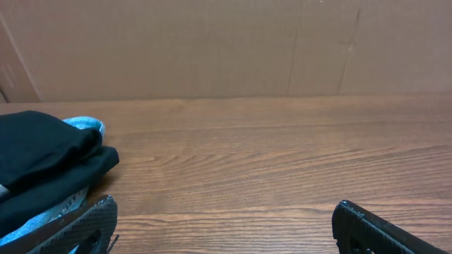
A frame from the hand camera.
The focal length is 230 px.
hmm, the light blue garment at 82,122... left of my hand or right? Left
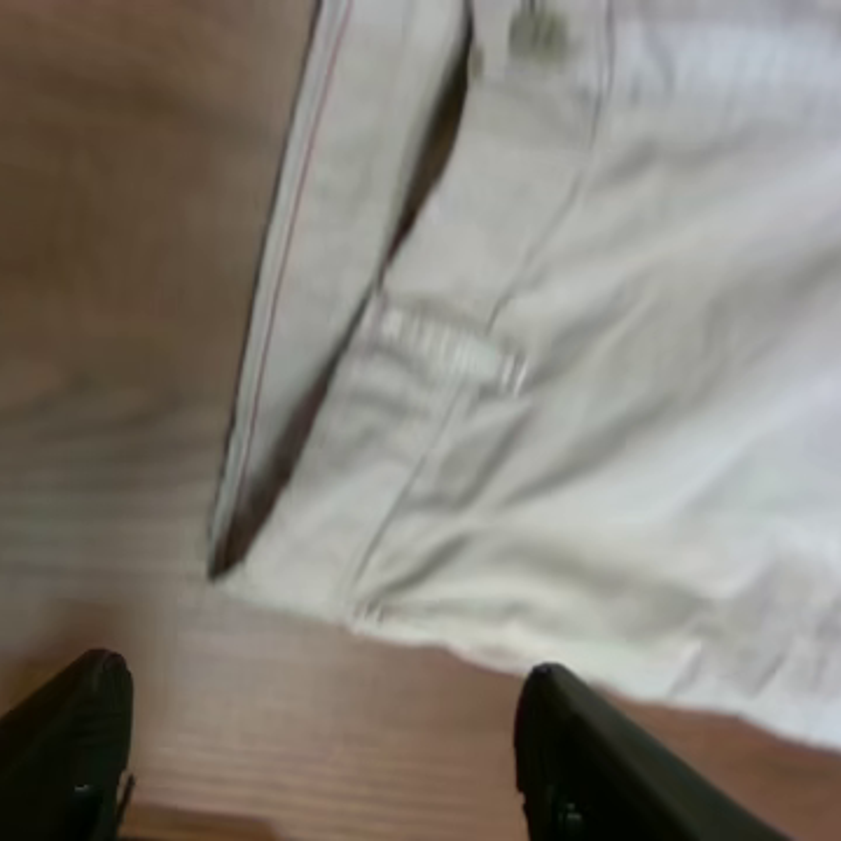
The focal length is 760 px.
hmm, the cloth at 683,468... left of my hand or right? Right
